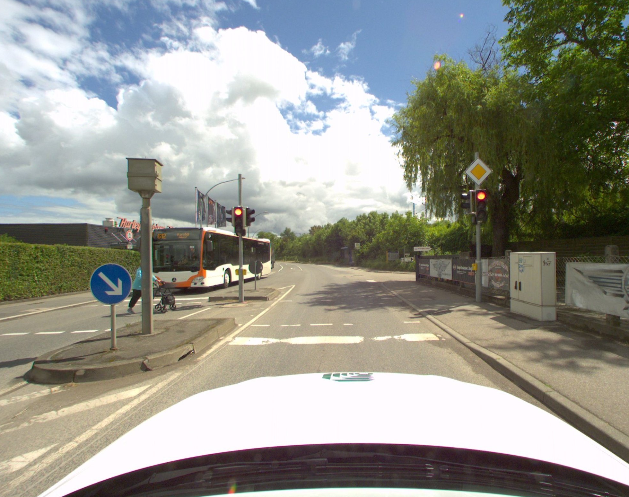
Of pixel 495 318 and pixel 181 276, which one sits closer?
pixel 495 318

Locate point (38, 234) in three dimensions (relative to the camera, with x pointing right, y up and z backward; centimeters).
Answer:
(-2163, 107, -2705)

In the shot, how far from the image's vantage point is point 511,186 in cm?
1729

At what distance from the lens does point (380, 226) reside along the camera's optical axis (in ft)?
133

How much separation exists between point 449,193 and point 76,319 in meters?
17.6

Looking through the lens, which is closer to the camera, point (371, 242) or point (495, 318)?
point (495, 318)

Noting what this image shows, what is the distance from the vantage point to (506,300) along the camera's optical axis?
24.6 ft

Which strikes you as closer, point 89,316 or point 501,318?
point 501,318

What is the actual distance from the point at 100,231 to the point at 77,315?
21957mm

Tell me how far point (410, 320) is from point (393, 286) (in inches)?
276

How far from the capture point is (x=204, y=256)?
15048 millimetres

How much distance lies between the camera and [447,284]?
1197 cm

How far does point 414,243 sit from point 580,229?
1863 centimetres

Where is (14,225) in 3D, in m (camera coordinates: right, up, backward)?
(-23.18, 1.76, -26.88)

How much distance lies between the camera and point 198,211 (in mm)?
30644

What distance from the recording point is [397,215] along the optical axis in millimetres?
35149

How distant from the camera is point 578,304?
511 centimetres

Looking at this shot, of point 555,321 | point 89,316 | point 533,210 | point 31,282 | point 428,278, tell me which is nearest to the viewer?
point 555,321

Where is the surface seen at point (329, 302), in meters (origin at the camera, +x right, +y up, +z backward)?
(0.57, -1.74, -10.15)

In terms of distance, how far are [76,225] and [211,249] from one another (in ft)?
61.3

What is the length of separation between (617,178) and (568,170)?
231 inches

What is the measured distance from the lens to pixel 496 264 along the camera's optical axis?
8109mm

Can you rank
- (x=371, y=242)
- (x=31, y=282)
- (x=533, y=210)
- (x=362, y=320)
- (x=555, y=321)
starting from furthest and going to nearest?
(x=371, y=242)
(x=533, y=210)
(x=31, y=282)
(x=362, y=320)
(x=555, y=321)
